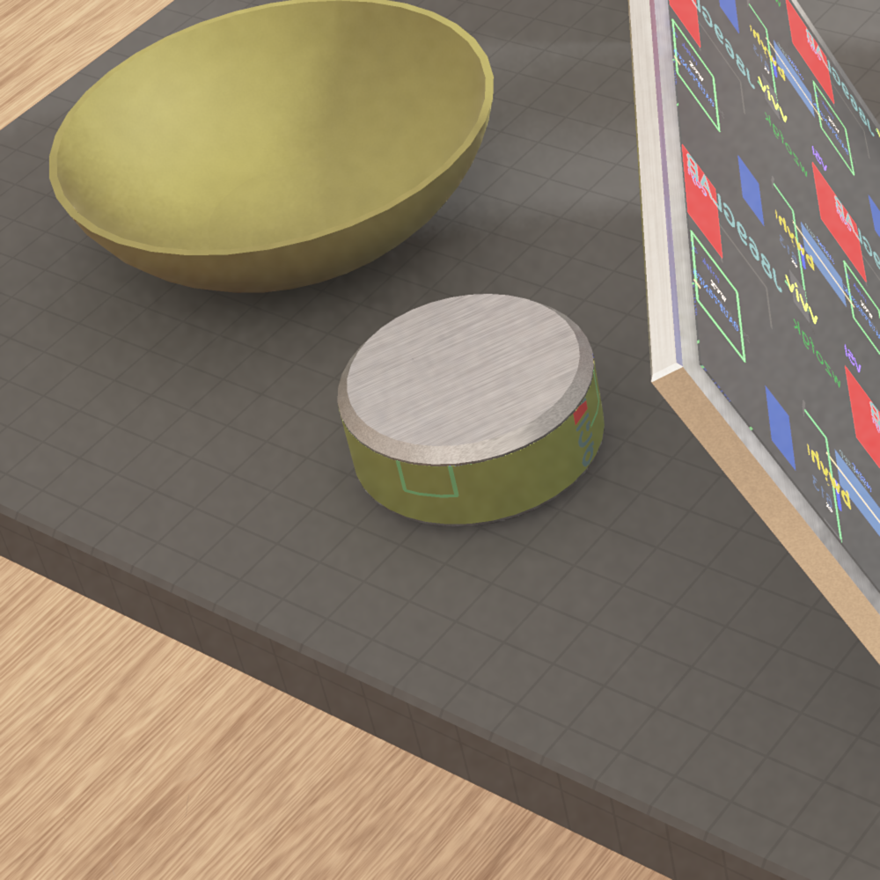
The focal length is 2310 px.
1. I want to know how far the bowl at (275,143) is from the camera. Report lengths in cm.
92.7
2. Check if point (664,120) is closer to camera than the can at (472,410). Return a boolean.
True
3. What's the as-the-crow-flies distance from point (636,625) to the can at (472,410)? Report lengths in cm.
8.9
